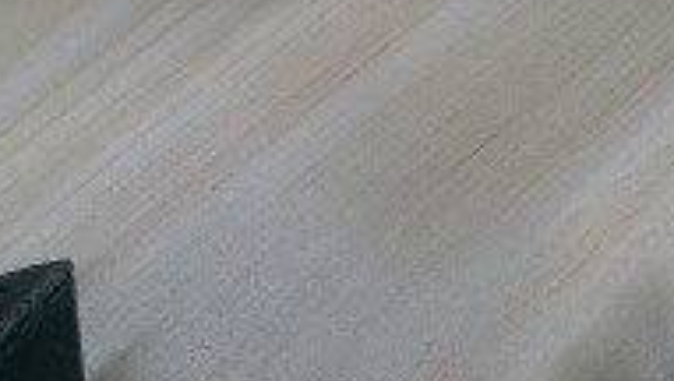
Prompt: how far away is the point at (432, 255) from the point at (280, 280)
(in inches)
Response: roughly 0.9 in

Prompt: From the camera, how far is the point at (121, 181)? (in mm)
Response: roughly 120 mm

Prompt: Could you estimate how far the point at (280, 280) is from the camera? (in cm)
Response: roughly 11.1 cm

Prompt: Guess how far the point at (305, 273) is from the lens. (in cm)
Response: roughly 11.2 cm

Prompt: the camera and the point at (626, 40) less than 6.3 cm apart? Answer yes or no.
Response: no

